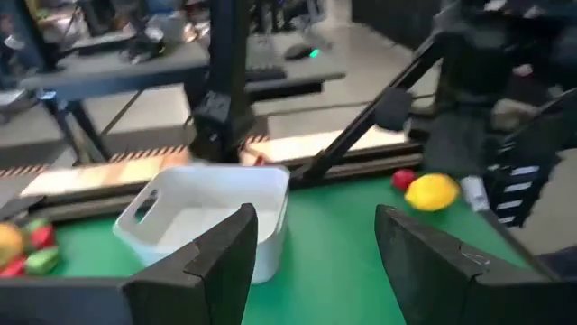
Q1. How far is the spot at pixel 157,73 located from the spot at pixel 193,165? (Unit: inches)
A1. approximately 15.5 inches

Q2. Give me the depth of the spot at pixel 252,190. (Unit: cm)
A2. approximately 42.5 centimetres

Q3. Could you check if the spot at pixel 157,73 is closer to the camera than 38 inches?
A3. yes

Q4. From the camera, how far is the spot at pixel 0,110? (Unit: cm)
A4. approximately 315.4 centimetres

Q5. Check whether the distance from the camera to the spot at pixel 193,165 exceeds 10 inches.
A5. yes

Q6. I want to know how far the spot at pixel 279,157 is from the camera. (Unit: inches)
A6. approximately 21.6 inches

